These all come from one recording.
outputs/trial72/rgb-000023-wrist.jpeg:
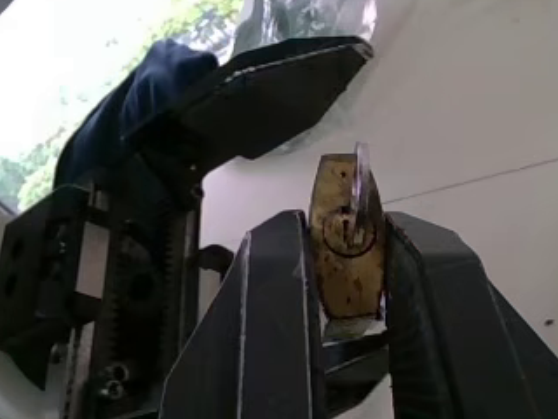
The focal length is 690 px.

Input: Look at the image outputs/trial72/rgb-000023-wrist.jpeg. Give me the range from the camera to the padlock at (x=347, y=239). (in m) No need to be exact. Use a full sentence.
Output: From where the picture was taken, the padlock at (x=347, y=239) is about 0.10 metres away.
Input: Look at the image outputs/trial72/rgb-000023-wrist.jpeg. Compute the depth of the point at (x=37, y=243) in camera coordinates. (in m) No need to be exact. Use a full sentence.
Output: The distance between the lens and the point at (x=37, y=243) is 0.16 metres.
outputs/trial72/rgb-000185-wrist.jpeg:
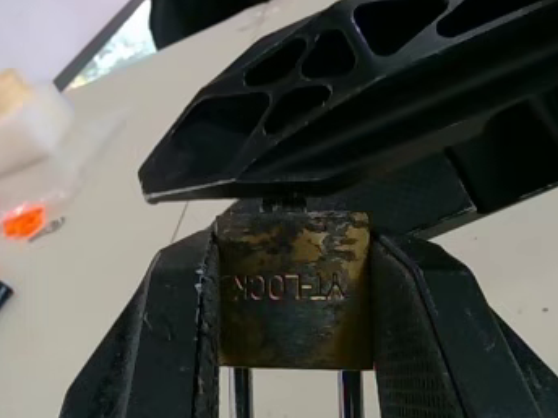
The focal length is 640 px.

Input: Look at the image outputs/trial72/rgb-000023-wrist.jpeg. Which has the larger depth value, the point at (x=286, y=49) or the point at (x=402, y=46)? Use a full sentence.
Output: Of the two, the point at (x=286, y=49) and the point at (x=402, y=46), the farther is the point at (x=402, y=46).
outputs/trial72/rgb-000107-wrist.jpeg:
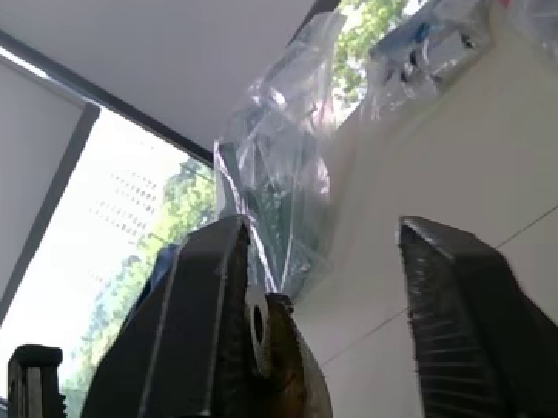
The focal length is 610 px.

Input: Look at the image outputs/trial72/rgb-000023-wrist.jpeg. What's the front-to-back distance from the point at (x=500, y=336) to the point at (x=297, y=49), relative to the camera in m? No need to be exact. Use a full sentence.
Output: The point at (x=297, y=49) is farther from the camera than the point at (x=500, y=336) by 0.08 metres.
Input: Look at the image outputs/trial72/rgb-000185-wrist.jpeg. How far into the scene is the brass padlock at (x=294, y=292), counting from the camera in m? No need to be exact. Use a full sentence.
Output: The camera sees the brass padlock at (x=294, y=292) at a depth of 0.09 metres.
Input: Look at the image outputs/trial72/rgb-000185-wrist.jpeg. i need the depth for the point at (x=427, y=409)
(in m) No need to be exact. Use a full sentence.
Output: The point at (x=427, y=409) is at a depth of 0.07 metres.
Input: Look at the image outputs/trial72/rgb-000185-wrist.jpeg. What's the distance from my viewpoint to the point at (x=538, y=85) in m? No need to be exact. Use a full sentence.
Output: From the lens, the point at (x=538, y=85) is about 0.09 metres away.
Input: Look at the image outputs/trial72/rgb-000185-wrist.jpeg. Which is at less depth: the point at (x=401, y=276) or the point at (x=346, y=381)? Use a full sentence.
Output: Of the two, the point at (x=401, y=276) and the point at (x=346, y=381), the one nearest the camera is the point at (x=401, y=276).
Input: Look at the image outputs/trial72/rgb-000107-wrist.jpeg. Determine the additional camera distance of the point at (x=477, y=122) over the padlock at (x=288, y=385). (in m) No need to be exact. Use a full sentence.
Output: Seen from the camera, the point at (x=477, y=122) lies further off than the padlock at (x=288, y=385) by about 0.30 metres.
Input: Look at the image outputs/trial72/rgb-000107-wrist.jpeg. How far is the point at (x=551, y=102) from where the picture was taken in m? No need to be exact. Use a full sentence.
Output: Looking through the camera, the point at (x=551, y=102) is about 0.33 metres away.
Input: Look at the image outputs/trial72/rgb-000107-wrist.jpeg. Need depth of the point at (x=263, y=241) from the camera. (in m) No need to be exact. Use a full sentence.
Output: The depth at the point at (x=263, y=241) is 0.58 metres.
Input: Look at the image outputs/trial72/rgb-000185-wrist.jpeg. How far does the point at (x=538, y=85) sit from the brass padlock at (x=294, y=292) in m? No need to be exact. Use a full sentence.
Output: From the brass padlock at (x=294, y=292) to the point at (x=538, y=85) it is 0.04 metres.
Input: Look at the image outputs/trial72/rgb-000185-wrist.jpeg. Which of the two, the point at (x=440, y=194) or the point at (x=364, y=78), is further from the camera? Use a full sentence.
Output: Given the point at (x=440, y=194) and the point at (x=364, y=78), the farther one from the lens is the point at (x=440, y=194).
